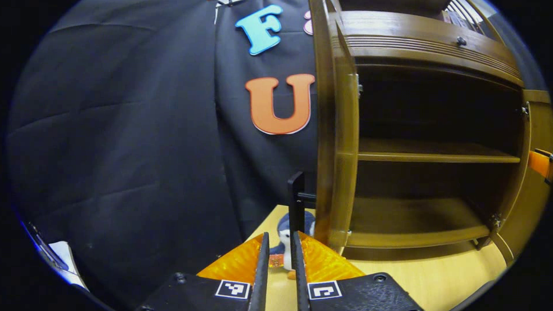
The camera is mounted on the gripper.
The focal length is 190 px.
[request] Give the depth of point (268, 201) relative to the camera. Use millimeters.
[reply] 886mm.
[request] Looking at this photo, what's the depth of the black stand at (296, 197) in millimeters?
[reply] 146mm.
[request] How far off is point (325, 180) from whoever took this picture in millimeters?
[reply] 133mm.
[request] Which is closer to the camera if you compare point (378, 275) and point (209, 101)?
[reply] Point (378, 275).
